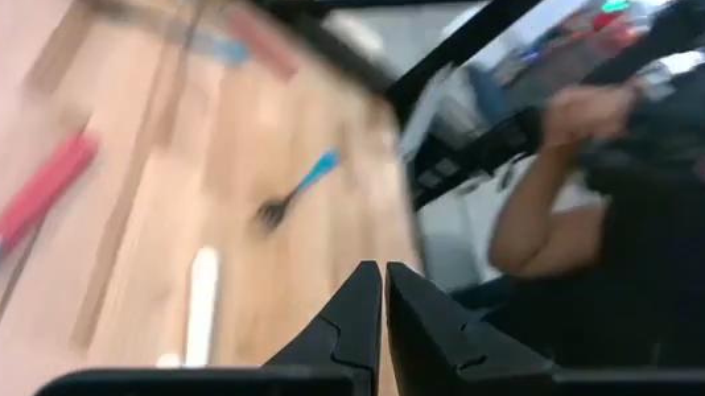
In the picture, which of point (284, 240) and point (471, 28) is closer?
point (284, 240)

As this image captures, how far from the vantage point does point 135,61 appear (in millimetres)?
349

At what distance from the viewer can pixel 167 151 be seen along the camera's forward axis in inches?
12.92

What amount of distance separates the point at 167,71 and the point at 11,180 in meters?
0.166

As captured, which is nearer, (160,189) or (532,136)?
(160,189)

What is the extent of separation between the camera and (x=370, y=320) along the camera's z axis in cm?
7.2

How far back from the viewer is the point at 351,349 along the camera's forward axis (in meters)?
0.062

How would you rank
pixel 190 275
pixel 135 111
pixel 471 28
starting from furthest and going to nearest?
1. pixel 471 28
2. pixel 135 111
3. pixel 190 275

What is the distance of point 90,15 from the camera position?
0.339 m

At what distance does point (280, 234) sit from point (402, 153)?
0.971ft

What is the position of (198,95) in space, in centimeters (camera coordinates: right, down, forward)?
(-13.9, -9.2, 38.3)

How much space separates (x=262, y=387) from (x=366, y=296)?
0.049 metres

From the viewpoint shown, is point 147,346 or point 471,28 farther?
point 471,28

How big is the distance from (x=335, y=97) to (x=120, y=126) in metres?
0.306

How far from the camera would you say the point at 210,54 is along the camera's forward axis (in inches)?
16.67

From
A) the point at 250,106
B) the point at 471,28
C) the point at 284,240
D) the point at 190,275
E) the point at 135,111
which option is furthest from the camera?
the point at 471,28

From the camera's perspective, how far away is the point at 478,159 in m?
0.785

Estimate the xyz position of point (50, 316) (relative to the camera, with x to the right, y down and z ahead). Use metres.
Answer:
(-0.160, 0.063, 0.221)

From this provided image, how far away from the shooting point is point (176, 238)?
298mm

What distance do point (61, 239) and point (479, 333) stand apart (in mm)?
258

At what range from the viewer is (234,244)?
330mm

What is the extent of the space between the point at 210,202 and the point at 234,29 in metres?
0.235

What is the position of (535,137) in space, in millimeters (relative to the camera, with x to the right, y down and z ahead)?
(318, -104, 751)
